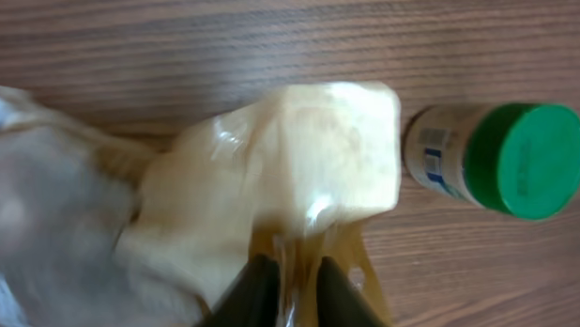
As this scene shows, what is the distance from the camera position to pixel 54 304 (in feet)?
0.591

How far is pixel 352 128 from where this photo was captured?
0.222 m

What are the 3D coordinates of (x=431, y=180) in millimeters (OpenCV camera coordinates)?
(102, 13, 217)

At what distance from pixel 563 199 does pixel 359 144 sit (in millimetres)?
124

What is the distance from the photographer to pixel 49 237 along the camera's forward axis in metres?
0.176

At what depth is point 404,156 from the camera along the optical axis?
240mm

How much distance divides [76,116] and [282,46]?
0.133m

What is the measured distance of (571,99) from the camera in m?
0.275

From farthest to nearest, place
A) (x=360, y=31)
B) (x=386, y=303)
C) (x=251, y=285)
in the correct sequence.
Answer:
(x=386, y=303)
(x=360, y=31)
(x=251, y=285)

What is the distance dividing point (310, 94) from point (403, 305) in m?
0.196

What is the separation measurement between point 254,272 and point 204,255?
112 mm

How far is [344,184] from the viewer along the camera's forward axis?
0.224 meters

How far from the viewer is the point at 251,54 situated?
0.653ft

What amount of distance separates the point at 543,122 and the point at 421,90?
8.9 centimetres

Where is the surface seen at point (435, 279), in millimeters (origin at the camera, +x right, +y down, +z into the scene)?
(128, 102, 265)

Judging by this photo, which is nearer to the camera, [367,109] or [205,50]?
[205,50]

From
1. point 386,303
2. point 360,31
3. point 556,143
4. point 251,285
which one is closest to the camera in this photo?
point 251,285

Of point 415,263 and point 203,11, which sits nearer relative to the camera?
point 203,11

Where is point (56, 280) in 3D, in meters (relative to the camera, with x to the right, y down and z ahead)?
(-0.137, 0.069, 0.179)

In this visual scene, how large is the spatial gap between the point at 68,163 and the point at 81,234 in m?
0.042

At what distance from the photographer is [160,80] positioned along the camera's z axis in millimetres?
188

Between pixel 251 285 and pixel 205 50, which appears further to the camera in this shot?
pixel 205 50

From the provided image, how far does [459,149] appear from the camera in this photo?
0.599 ft
